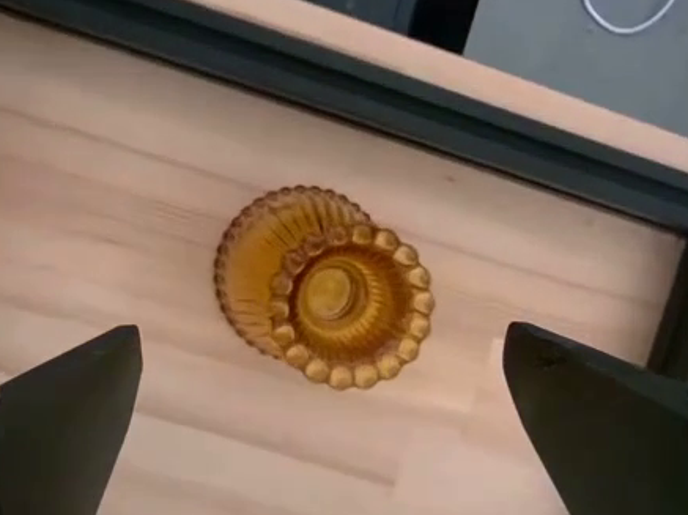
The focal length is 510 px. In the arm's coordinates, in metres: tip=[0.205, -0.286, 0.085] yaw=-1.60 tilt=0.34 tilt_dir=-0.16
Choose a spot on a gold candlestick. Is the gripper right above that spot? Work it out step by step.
Gold candlestick: at (321, 279)
Going straight down, the gripper lands at: (320, 336)
Offset right in the image: about 0.001 m
Offset up in the image: about 0.013 m
Image right, in the arm's axes = (cos(yaw), sin(yaw)) = (cos(-1.60), sin(-1.60)) = (-0.029, -1.000)
Image up, in the arm's axes = (-sin(yaw), cos(yaw)) = (1.000, -0.029)
Move = offset right * image right + offset up * image up = 0.001 * (-0.029, -1.000) + 0.013 * (1.000, -0.029) = (0.013, -0.001) m
Goal = tip + move = (0.205, -0.286) + (0.013, -0.001) = (0.218, -0.287) m
Distance to move = sqrt(0.013^2 + (-0.001)^2) = 0.013 m
Lined up (within 0.02 m)? 0.013 < 0.02, so yes
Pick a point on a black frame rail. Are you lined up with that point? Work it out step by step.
Black frame rail: at (90, 3)
Going straight down, the gripper lands at: (320, 336)
Offset right in the image: about -0.073 m
Offset up in the image: about 0.105 m
Image right, in the arm's axes = (cos(yaw), sin(yaw)) = (cos(-1.60), sin(-1.60)) = (-0.029, -1.000)
Image up, in the arm's axes = (-sin(yaw), cos(yaw)) = (1.000, -0.029)
Move = offset right * image right + offset up * image up = -0.073 * (-0.029, -1.000) + 0.105 * (1.000, -0.029) = (0.107, 0.070) m
Goal = tip + move = (0.205, -0.286) + (0.107, 0.070) = (0.312, -0.216) m
Distance to move = sqrt(0.107^2 + 0.070^2) = 0.128 m
Lined up (within 0.02 m)? 0.128 >= 0.02, so no
